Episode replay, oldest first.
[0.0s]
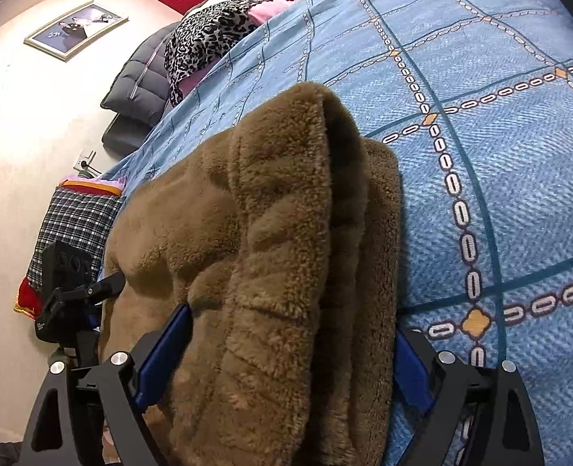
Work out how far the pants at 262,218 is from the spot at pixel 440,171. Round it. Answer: I'd say 10 cm.
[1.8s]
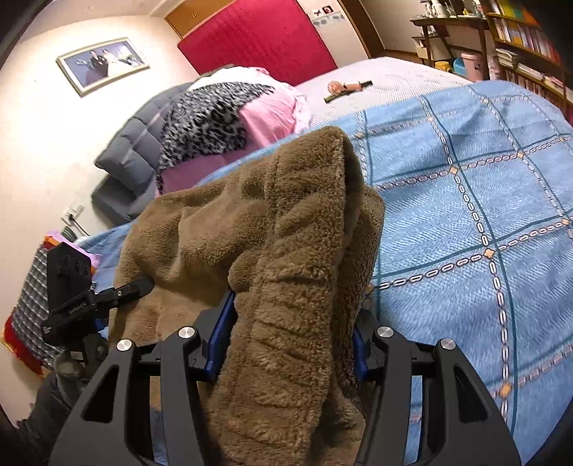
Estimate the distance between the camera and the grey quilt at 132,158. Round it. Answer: I'd estimate 111 cm.
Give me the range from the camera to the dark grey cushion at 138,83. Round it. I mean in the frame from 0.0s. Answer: It's roughly 115 cm from the lens.
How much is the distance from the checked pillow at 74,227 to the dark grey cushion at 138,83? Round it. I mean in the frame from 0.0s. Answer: Best guess: 109 cm.
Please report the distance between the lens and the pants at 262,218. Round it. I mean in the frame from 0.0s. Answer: About 8 cm.
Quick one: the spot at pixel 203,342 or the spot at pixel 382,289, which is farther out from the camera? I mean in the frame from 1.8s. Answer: The spot at pixel 382,289, I'd say.
